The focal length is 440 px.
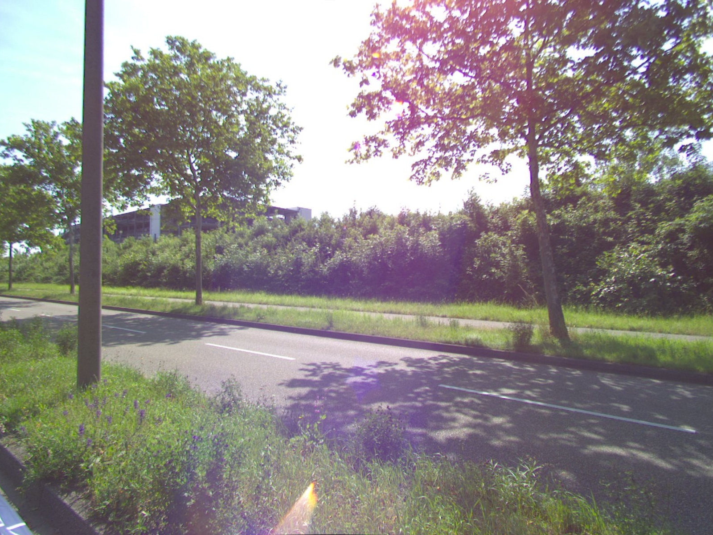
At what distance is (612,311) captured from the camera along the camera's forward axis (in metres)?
18.4

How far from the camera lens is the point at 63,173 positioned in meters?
27.3

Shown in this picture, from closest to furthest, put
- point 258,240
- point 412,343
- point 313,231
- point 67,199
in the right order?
point 412,343 < point 67,199 < point 313,231 < point 258,240

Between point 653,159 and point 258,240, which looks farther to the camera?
point 258,240

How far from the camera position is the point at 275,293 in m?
31.2

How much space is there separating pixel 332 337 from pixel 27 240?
130 ft

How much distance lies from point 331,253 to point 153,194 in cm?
1336

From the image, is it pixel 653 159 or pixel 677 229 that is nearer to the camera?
pixel 653 159

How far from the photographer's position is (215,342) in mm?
10810

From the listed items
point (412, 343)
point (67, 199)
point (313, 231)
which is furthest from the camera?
point (313, 231)

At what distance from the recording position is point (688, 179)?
75.8ft

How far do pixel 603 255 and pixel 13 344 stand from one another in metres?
22.2

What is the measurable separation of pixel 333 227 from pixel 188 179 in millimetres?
18065

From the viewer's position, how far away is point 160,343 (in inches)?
409

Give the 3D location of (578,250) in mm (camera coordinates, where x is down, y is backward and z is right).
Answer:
(-794, -22167, 10724)

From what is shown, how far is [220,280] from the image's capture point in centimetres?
3509

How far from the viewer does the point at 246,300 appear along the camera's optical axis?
27145 millimetres

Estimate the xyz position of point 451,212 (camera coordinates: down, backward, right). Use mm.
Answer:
(-3112, -26356, 5547)

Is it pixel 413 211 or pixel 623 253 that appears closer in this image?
pixel 623 253

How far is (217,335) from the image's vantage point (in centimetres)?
1197

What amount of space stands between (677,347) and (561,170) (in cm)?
581

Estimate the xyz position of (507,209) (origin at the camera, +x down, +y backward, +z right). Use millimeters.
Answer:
(-3512, -28223, 9343)

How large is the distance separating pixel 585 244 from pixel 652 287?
459 cm
